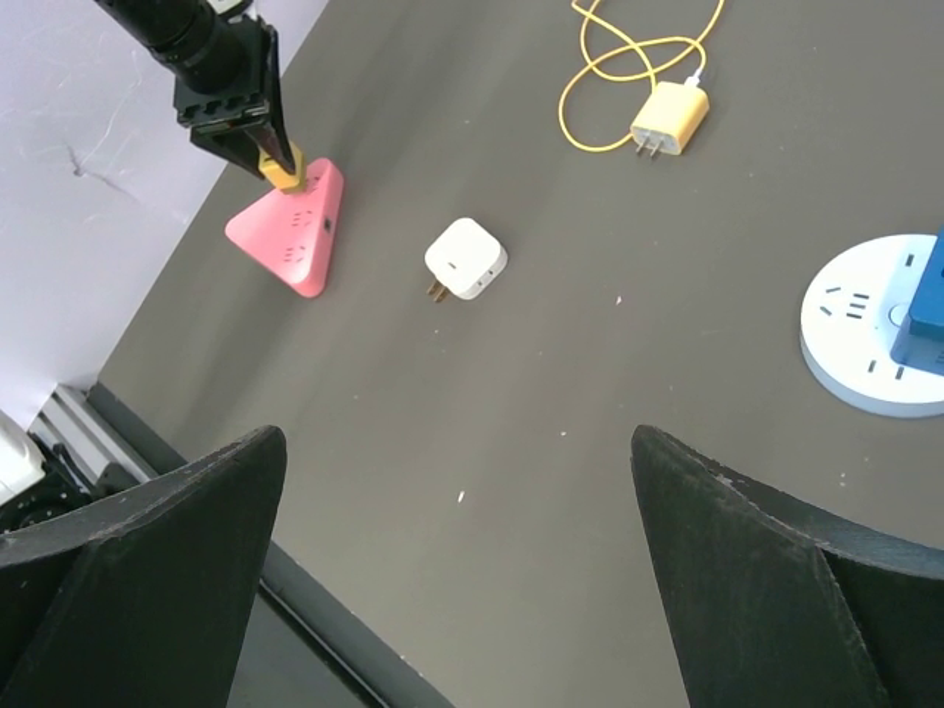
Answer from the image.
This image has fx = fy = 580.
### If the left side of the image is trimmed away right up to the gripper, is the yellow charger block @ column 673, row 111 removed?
no

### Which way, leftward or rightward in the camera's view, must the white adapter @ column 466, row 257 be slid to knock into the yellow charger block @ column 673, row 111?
rightward

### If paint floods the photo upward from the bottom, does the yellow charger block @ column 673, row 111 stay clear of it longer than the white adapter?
yes

